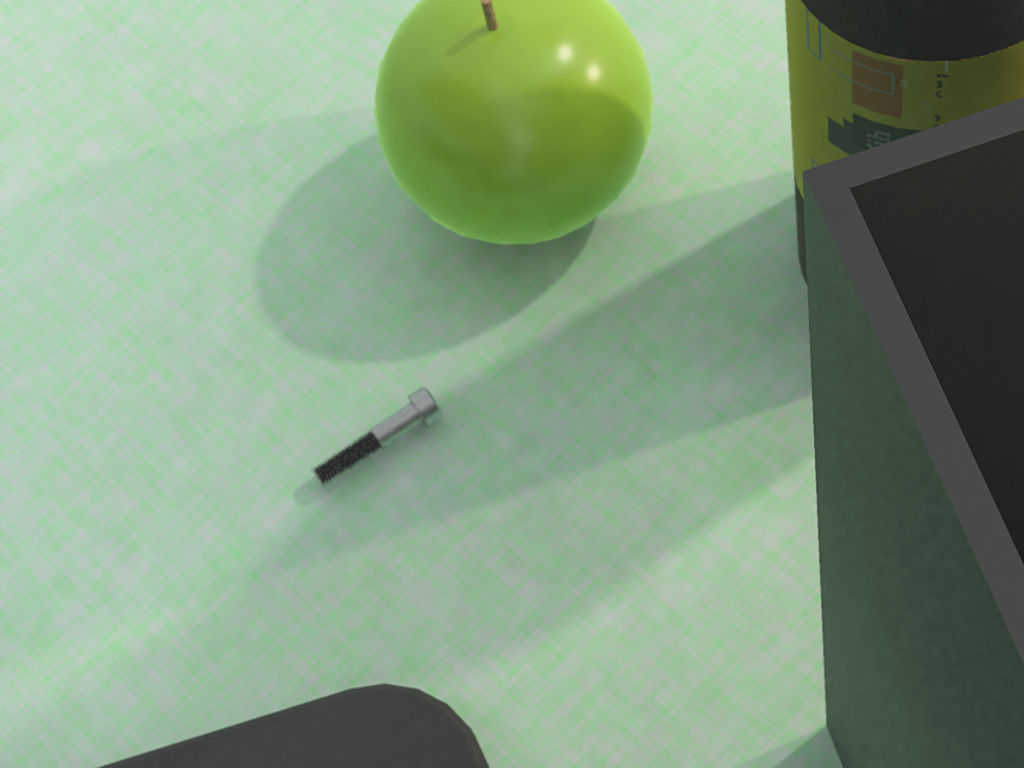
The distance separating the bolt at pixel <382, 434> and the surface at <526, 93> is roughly 89 mm.
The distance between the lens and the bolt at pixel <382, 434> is 472 mm.
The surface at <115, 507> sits 482 mm from the camera.
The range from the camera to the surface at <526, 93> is 448 mm.
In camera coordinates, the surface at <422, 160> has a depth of 459 mm.
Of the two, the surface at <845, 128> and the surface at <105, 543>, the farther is the surface at <105, 543>.
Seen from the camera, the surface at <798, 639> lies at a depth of 439 mm.
